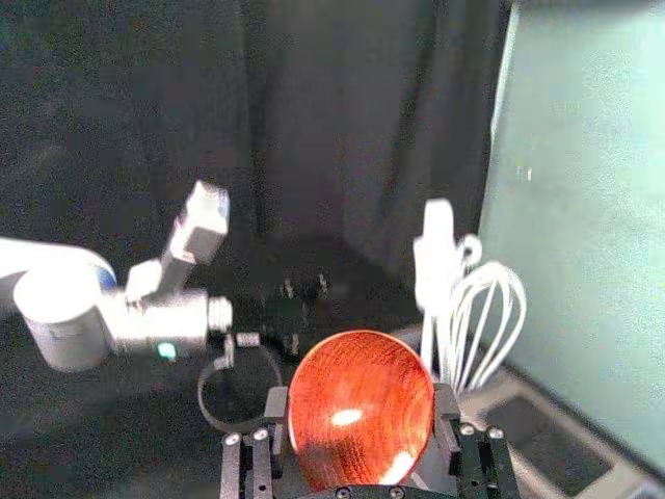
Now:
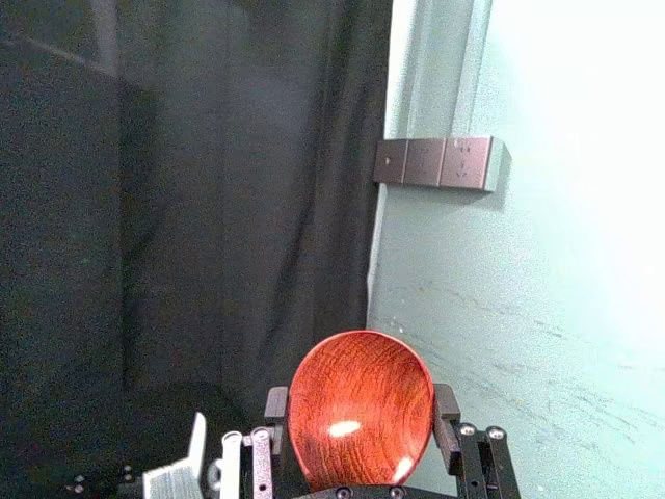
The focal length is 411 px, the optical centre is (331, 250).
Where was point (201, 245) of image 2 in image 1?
[321, 95]
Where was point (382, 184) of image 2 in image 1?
[515, 10]
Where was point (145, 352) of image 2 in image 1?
[276, 207]
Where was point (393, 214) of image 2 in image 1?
[523, 44]
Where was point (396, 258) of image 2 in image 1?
[525, 95]
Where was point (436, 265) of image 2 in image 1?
[579, 95]
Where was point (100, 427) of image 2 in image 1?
[250, 272]
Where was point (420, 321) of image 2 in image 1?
[553, 161]
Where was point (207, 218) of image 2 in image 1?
[325, 64]
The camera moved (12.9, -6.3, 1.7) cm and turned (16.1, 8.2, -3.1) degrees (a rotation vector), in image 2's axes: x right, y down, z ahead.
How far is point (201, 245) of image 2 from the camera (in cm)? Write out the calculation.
In image 1: (321, 95)
Lens distortion: small
Corrected for the turn = (321, 95) rotated by (-16.1, -8.2, 3.1) degrees = (269, 214)
Disparity in x = 269 − 201 = 68 px
Pixels from centre = 269 − 331 = -62 px
Depth = (focal length × move right − pixels from centre × move ahead) / disparity = (411 × 12.9 − (-62) × 1.7) / 68 = (5301.9 − (-105.4)) / 68 = 5407.3 / 68 = 79.5 cm
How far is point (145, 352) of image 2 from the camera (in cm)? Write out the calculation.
In image 1: (276, 207)
Lens distortion: small
Corrected for the turn = (276, 207) rotated by (-16.1, -8.2, 3.1) degrees = (213, 319)
Disparity in x = 213 − 145 = 68 px
Pixels from centre = 213 − 331 = -118 px
Depth = (focal length × move right − pixels from centre × move ahead) / disparity = (411 × 12.9 − (-118) × 1.7) / 68 = (5301.9 − (-200.6)) / 68 = 5502.5 / 68 = 80.9 cm
